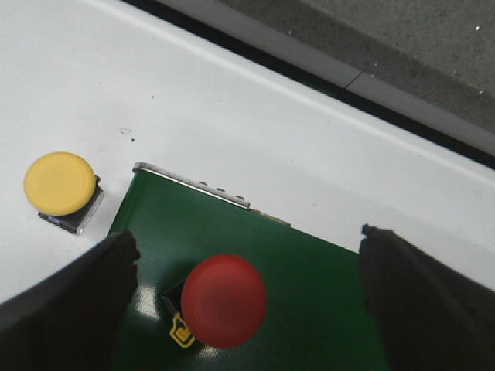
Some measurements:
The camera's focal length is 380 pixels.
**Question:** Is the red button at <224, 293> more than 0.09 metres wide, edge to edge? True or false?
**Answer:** false

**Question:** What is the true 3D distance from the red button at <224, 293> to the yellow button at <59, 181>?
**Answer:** around 12.1 centimetres

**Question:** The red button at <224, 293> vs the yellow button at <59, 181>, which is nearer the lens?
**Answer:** the red button

